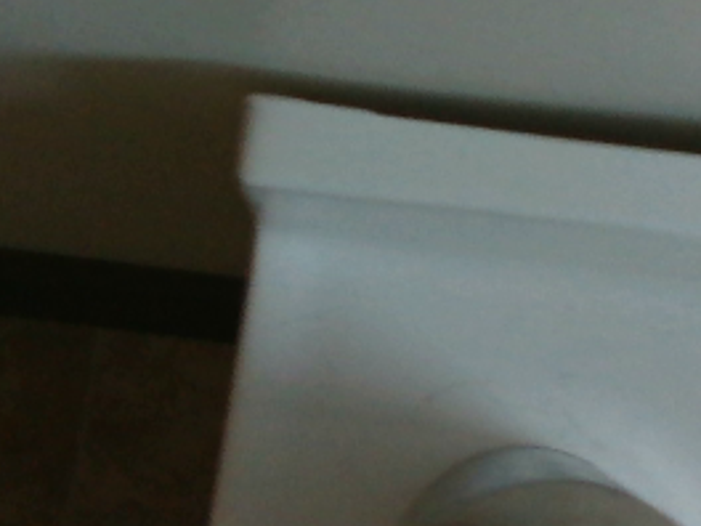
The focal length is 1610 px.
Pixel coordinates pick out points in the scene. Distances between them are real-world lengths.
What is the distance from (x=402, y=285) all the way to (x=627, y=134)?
0.067 metres

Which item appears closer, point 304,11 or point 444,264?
point 304,11

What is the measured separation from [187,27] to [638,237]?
0.104m

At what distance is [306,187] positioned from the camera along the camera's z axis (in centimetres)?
33.3

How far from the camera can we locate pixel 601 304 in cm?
38.6

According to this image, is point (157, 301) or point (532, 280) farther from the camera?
point (157, 301)

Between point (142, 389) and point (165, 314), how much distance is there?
6.1 cm

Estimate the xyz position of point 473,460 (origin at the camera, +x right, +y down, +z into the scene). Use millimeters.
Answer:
(28, 45, 372)

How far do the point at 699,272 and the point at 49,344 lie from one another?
0.955m

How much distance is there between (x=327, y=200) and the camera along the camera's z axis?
0.341m

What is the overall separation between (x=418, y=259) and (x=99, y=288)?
897 mm

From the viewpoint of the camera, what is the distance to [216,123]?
1.434 feet

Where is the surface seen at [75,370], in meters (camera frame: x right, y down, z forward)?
(-0.213, 0.083, 1.268)

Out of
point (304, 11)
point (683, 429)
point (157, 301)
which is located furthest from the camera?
point (157, 301)

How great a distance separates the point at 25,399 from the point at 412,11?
1.033 m

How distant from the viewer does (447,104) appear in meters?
0.358

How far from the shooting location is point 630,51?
0.291 meters

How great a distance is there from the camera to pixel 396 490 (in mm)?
389

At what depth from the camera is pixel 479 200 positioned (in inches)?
12.93

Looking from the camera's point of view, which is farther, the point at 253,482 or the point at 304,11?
the point at 253,482

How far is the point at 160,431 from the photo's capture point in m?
1.261

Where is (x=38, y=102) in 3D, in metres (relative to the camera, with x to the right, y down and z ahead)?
(-0.086, -0.045, 0.448)

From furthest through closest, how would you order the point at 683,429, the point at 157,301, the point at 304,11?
the point at 157,301 > the point at 683,429 > the point at 304,11
